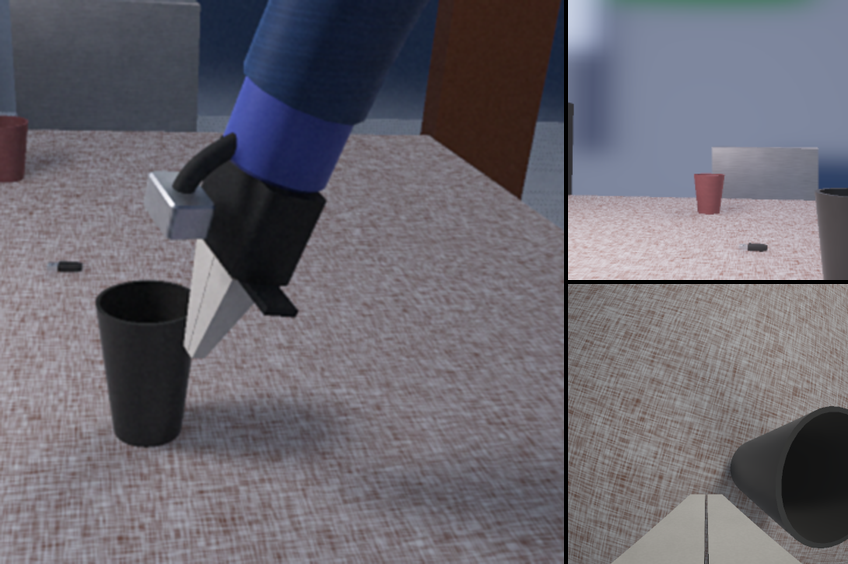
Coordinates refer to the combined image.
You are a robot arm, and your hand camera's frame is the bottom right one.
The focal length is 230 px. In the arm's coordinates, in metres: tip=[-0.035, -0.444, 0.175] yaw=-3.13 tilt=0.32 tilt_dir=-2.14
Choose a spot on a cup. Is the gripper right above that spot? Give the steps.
Cup: pixel (812, 475)
Spot straight below the gripper: (685, 478)
Error right in the image ≈ 0.096 m
Error up in the image ≈ 0.003 m
Image right, in the arm's axes = (cos(yaw), sin(yaw)) = (cos(-3.13), sin(-3.13)) = (-1.000, -0.012)
Image up, in the arm's axes = (-sin(yaw), cos(yaw)) = (0.012, -1.000)
Move = error right × image right + error up × image up = 0.096 × (-1.000, -0.012) + 0.003 × (0.012, -1.000) = (-0.096, -0.004) m
Target = tip + move = (-0.035, -0.444) + (-0.096, -0.004) = (-0.131, -0.448) m
Distance to move = √((-0.096)² + (-0.004)²) = 0.096 m
Lined up (within 0.02 m)? 0.096 ≥ 0.02, so no
